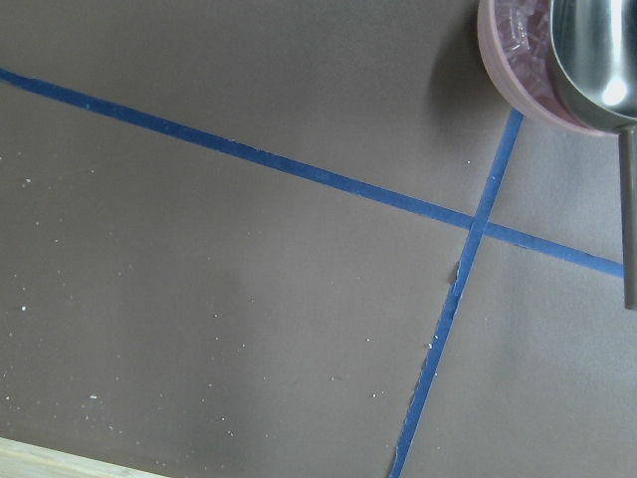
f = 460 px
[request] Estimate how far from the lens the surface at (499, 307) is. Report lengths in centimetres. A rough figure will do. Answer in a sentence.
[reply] The camera is separated from the surface at (499, 307) by 34 cm.
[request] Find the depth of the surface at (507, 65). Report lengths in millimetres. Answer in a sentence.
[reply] Along the camera's viewing axis, the surface at (507, 65) is 256 mm out.
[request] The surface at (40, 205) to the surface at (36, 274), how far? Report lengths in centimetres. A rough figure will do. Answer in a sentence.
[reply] The 3D distance between the surface at (40, 205) and the surface at (36, 274) comes to 5 cm.
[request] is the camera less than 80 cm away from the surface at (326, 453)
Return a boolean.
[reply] true
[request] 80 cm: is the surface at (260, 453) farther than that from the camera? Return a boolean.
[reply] false
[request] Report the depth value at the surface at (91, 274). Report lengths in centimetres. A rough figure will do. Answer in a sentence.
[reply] The distance from the camera to the surface at (91, 274) is 33 cm.
